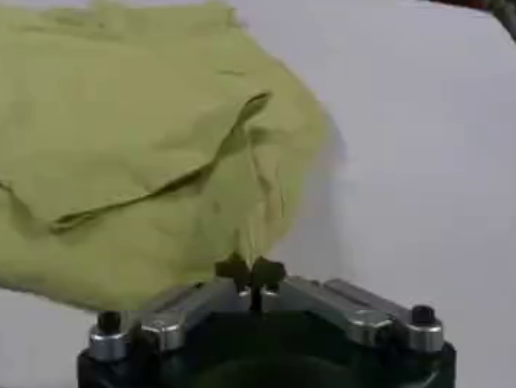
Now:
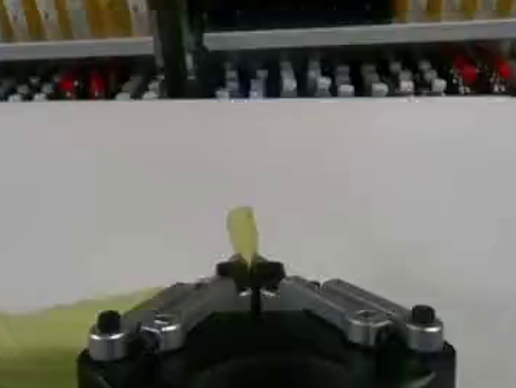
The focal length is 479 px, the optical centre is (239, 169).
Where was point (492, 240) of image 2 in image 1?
[442, 102]
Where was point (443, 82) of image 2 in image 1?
hidden
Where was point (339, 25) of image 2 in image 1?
out of view
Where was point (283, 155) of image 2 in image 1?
[274, 15]
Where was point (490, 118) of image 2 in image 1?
[461, 25]
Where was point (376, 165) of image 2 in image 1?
[356, 37]
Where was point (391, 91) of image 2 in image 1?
hidden
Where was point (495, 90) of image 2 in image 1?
hidden
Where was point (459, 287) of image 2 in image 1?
[409, 125]
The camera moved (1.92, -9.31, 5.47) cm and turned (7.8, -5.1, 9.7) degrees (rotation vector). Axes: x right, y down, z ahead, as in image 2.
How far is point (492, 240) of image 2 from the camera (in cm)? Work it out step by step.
In image 1: (442, 102)
Lens distortion: small
With the camera's turn undone = (442, 102) rotated by (-7.8, 5.1, -9.7) degrees = (481, 128)
Parallax in y = 128 - 240 = -112 px
Pixels from centre = 128 - 169 = -41 px
Depth = (focal length * move down - pixels from centre * move ahead) / parallax = (479 * (-9.31) - (-41) * 5.47) / (-112) = (-4459.49 - (-224.27)) / (-112) = -4235.22 / (-112) = 37.8 cm
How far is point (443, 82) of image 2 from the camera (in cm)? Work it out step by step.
In image 1: hidden, so can't triangulate
Depth by eye ~ 112.5 cm
